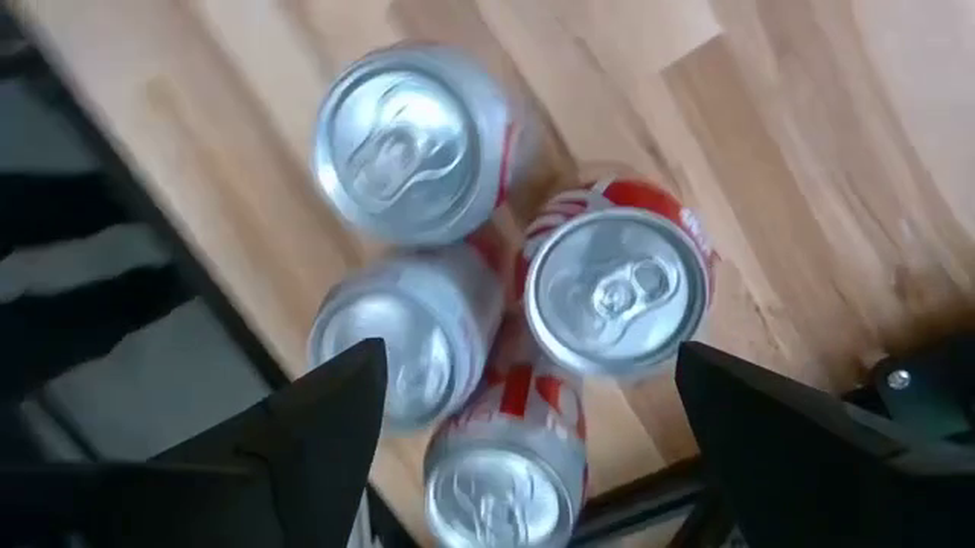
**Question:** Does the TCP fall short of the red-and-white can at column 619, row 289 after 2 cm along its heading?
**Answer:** Yes

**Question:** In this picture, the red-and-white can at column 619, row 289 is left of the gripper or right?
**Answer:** Right

